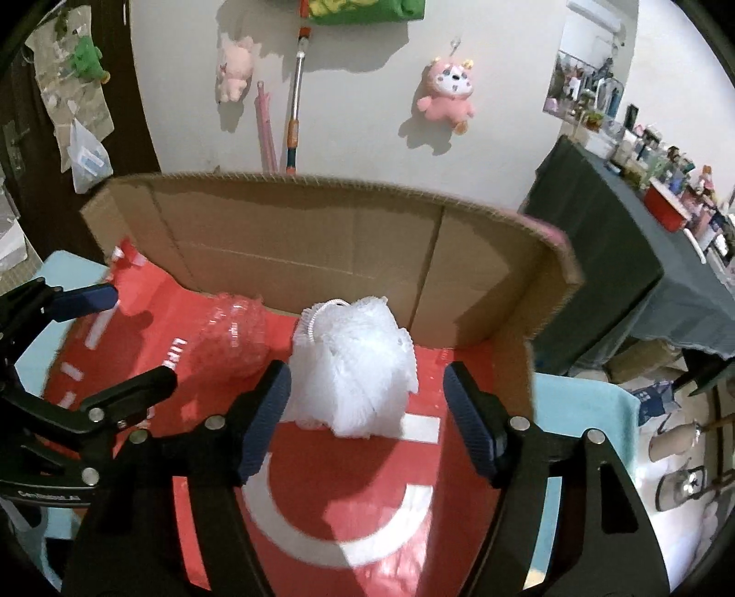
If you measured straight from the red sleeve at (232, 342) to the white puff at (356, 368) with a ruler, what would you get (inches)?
Somewhere around 3.6 inches.
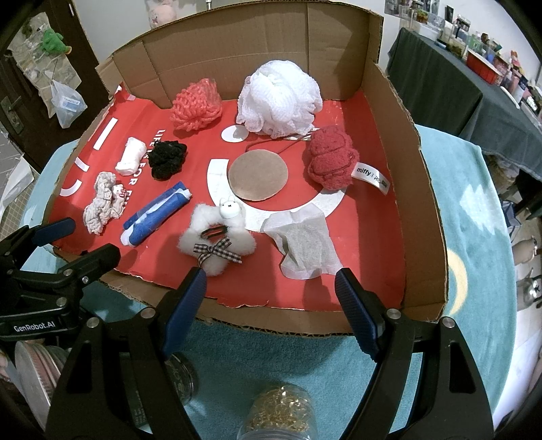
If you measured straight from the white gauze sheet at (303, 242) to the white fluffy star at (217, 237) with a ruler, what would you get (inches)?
Somewhere around 2.5 inches.
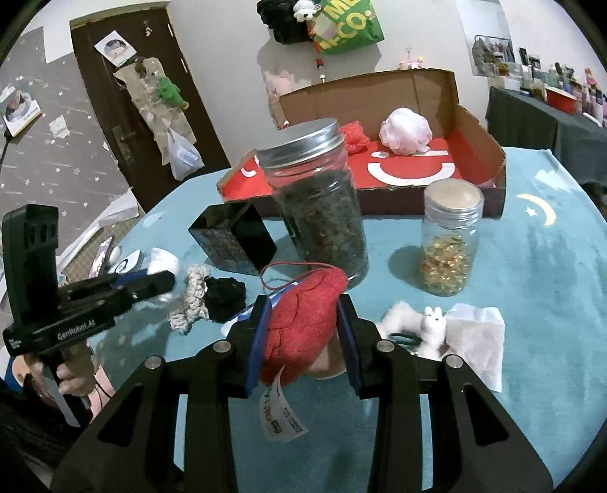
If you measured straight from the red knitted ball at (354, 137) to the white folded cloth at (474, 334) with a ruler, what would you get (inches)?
Somewhere around 13.8 inches.
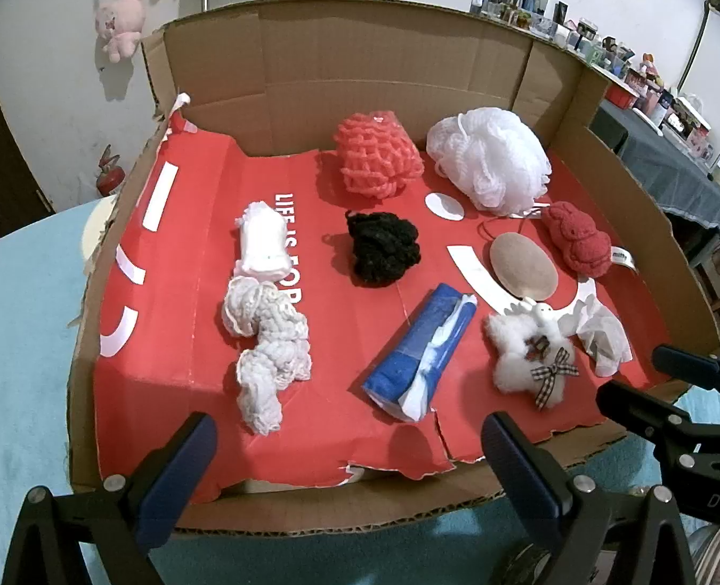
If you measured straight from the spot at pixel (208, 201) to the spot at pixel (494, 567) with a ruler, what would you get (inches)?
Somewhere around 10.5 inches.
